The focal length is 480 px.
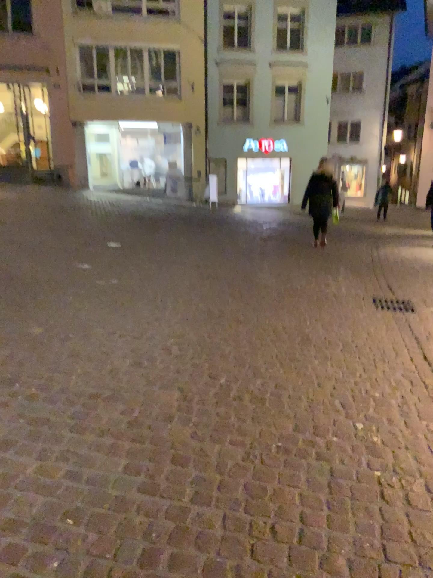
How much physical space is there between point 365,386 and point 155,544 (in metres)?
1.75

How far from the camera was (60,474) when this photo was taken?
196 cm

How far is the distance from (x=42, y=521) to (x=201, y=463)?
67 centimetres

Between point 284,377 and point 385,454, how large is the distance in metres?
0.88

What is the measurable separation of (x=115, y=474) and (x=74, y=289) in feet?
9.52

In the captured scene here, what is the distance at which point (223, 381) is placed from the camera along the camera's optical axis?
289cm

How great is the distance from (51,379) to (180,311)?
5.05 ft

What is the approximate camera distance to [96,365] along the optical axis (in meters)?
2.99

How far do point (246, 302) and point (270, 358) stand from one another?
1.31 meters

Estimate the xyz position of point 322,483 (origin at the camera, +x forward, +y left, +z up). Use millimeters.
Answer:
(2002, -445, -834)

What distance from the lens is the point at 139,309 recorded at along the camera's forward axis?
4.14 meters

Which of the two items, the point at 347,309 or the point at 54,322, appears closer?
the point at 54,322

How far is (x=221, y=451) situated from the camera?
2191mm

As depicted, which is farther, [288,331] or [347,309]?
[347,309]

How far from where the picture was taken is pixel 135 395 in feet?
8.72

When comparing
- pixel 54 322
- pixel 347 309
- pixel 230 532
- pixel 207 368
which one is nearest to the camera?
pixel 230 532

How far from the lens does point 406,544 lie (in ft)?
5.64

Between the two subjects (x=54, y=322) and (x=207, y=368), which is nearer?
(x=207, y=368)

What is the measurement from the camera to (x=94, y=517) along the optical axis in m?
1.75

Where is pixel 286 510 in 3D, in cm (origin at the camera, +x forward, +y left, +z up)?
(184, -27, -87)

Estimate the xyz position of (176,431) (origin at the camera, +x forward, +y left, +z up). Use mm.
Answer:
(2334, 192, -720)

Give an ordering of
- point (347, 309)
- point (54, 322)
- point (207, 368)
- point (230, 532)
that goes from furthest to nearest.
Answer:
1. point (347, 309)
2. point (54, 322)
3. point (207, 368)
4. point (230, 532)

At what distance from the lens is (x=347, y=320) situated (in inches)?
163
